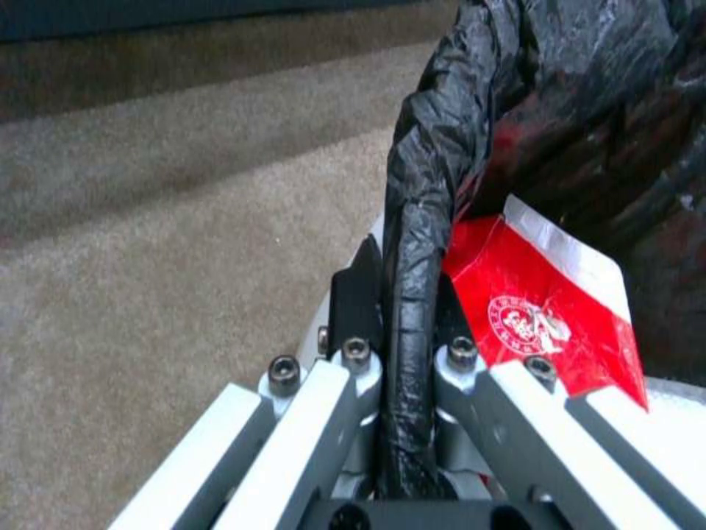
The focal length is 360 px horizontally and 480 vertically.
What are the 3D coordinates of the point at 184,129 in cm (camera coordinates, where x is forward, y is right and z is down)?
(48.4, -22.5, -13.2)

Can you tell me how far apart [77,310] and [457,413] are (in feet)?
1.375

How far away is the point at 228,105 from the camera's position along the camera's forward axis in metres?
0.518

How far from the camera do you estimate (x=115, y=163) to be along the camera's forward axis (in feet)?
1.443

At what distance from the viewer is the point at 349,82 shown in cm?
60.2

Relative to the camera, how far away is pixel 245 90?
53.6 cm

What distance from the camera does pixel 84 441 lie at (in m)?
0.338

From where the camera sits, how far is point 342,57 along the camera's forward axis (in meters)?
0.620

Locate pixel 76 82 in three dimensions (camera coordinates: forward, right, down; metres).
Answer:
(0.461, -0.354, -0.171)

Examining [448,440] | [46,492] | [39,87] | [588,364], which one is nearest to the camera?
[448,440]

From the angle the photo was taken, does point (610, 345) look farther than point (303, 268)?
No

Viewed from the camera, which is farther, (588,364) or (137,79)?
(137,79)

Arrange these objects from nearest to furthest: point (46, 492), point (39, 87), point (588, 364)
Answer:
point (588, 364), point (46, 492), point (39, 87)

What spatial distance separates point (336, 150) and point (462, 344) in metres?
0.463

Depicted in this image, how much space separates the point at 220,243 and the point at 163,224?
0.068 meters

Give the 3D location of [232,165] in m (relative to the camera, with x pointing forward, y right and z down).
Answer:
(0.486, -0.161, -0.097)

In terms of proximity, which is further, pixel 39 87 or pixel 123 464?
pixel 39 87

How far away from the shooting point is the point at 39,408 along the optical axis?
0.338 m

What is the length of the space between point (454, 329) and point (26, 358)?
1.396 ft

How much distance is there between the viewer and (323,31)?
62.9cm

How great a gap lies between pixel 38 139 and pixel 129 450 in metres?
0.298

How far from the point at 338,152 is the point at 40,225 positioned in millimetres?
365

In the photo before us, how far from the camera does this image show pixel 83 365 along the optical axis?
35.9 cm
